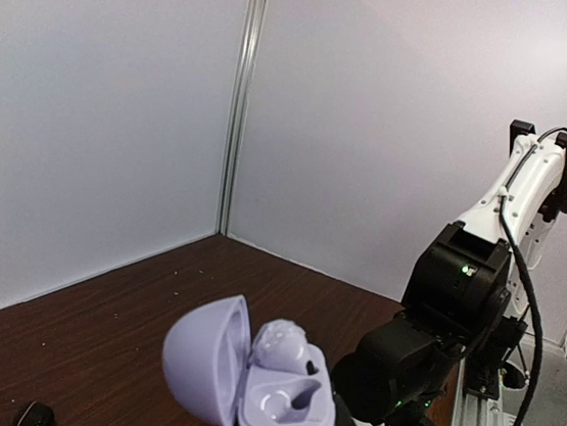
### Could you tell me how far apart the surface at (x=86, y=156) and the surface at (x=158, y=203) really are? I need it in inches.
They're about 9.4 in apart.

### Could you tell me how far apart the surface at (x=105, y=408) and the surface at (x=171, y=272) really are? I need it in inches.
They're about 15.5 in apart.

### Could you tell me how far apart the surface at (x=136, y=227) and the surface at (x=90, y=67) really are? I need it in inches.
They're about 14.6 in apart.

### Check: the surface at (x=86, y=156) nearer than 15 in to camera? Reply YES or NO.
NO

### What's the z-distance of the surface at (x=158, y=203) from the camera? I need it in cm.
It's about 79.6 cm away.

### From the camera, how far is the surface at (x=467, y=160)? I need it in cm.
69.2 cm.

